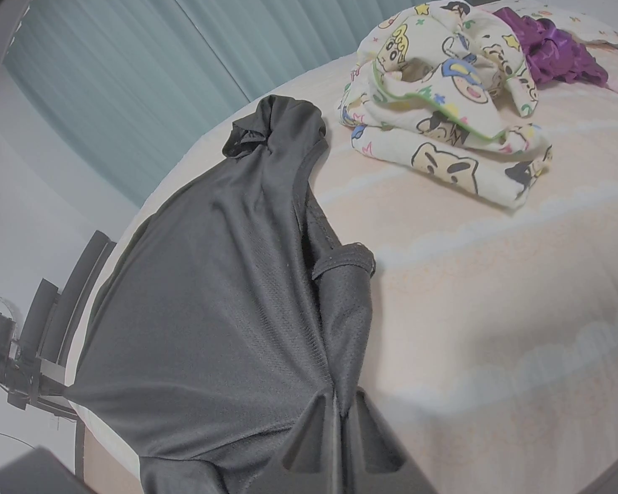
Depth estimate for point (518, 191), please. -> Around 3.4 in
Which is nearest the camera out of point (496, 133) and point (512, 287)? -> Point (512, 287)
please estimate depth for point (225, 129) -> Around 30.3 in
